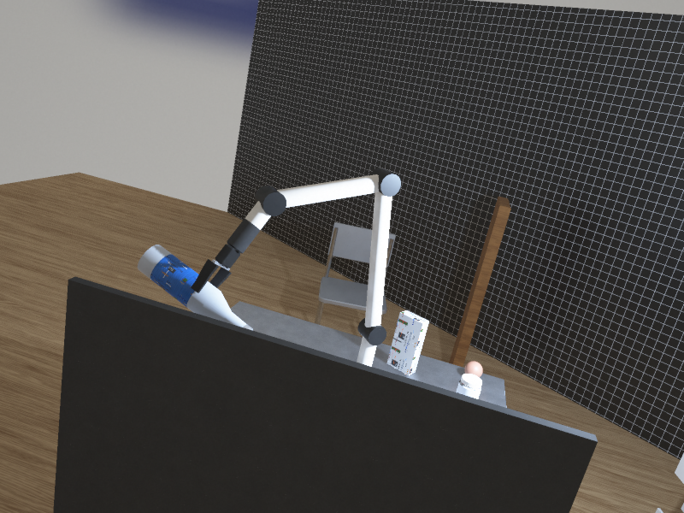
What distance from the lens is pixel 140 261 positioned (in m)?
1.286

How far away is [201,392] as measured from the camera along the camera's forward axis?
1.041 m

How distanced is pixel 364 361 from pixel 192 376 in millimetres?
639

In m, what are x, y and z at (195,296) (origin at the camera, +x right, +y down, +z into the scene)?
(-0.329, 0.089, 1.262)

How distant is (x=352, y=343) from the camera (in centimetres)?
185.9

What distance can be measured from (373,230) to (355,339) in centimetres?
56.4

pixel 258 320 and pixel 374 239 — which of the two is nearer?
pixel 374 239

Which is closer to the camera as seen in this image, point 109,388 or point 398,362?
point 109,388

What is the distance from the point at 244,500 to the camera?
1080 millimetres

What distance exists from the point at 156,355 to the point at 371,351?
2.234 feet

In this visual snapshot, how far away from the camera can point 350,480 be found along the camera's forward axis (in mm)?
1012

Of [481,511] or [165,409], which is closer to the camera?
[481,511]

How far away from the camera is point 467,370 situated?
1.774m

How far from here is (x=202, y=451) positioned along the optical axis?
1.074 meters

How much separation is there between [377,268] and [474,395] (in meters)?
0.435

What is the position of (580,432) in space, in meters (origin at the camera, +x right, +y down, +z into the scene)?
(0.385, 0.283, 0.904)

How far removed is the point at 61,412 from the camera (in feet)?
3.716
